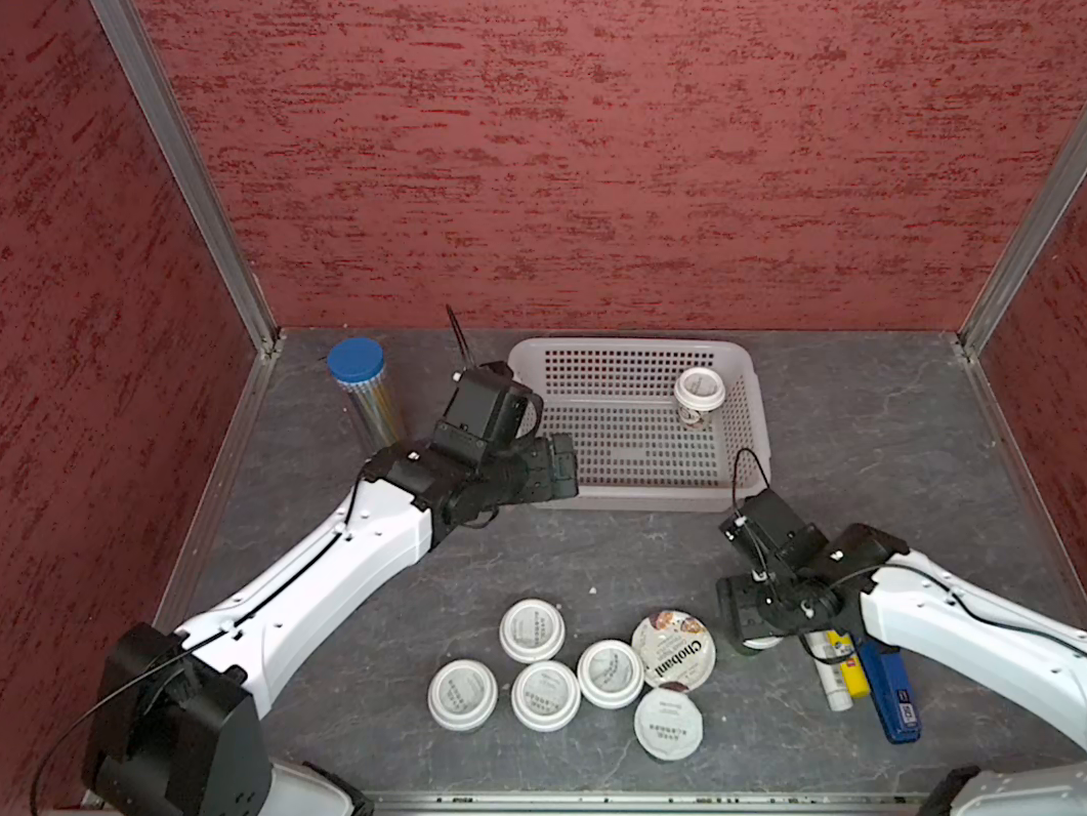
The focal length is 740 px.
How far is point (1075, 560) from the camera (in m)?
1.028
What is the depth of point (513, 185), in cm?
104.9
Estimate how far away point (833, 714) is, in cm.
85.6
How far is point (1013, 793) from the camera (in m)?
0.590
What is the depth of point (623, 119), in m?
0.973
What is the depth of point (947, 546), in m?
0.999
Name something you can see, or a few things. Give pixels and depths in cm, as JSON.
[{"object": "white yogurt cup", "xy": [612, 672], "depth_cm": 82.0}, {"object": "brown chocolate yogurt cup", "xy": [675, 648], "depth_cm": 84.4}, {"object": "yellow glue stick", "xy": [855, 682], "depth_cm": 85.6}, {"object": "white yogurt cup front", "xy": [666, 725], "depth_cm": 78.2}, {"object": "white perforated plastic basket", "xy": [617, 400], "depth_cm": 113.0}, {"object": "white yogurt cup", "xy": [530, 630], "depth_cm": 84.6}]
